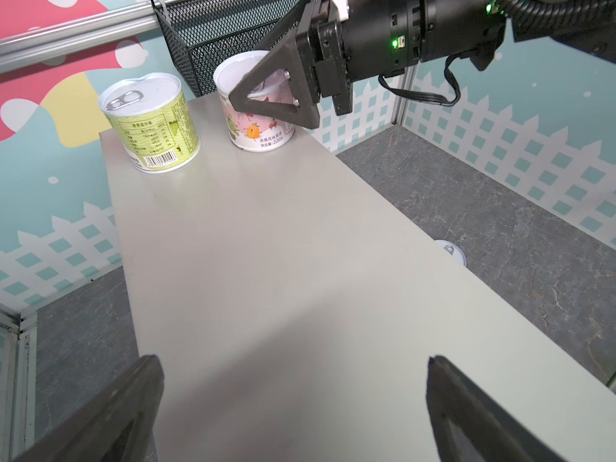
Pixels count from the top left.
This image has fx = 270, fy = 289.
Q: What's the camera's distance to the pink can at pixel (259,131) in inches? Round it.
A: 10
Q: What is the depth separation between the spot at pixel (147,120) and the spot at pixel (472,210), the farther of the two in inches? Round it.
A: 18
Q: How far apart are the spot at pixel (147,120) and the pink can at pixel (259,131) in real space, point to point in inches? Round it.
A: 4
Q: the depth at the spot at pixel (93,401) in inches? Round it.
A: 3
